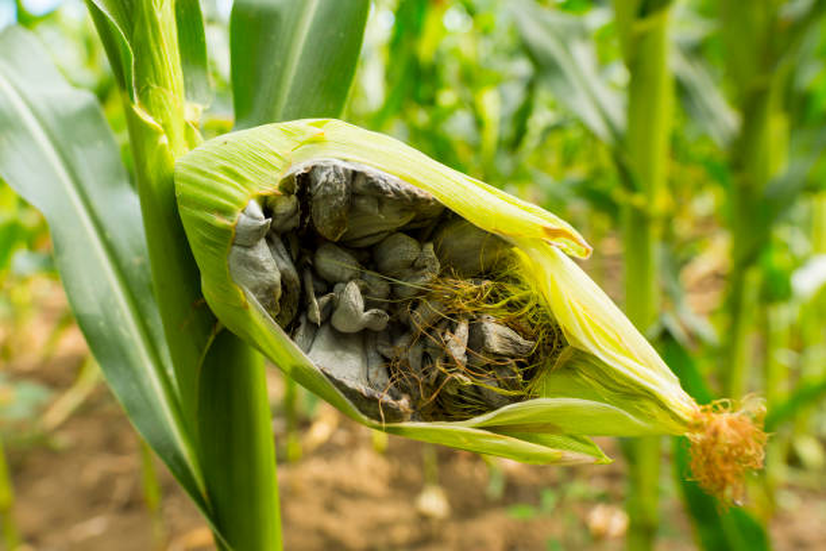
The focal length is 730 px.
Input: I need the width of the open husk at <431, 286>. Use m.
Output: around 0.098 m
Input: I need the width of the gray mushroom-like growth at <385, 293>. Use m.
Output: around 0.077 m
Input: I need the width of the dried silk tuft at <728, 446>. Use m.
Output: around 0.029 m
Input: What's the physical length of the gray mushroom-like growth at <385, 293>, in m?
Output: around 0.127 m
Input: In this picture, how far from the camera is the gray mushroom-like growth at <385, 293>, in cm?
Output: around 28.0 cm
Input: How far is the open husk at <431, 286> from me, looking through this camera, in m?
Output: around 0.278 m
